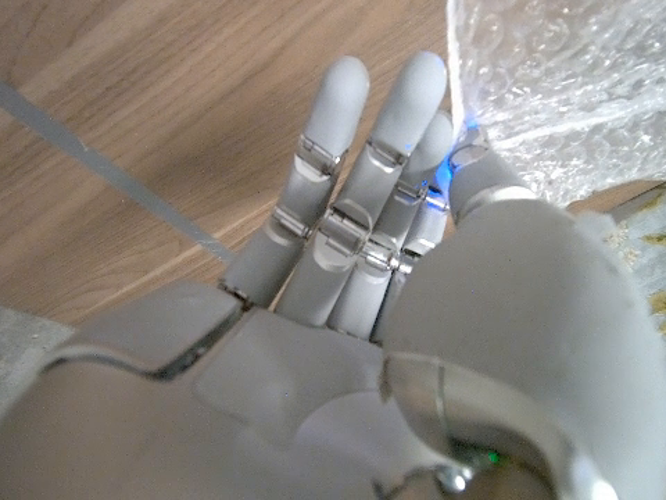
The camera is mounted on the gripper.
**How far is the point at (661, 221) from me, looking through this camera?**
0.436 metres.

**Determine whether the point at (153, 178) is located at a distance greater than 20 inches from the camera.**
Nope.

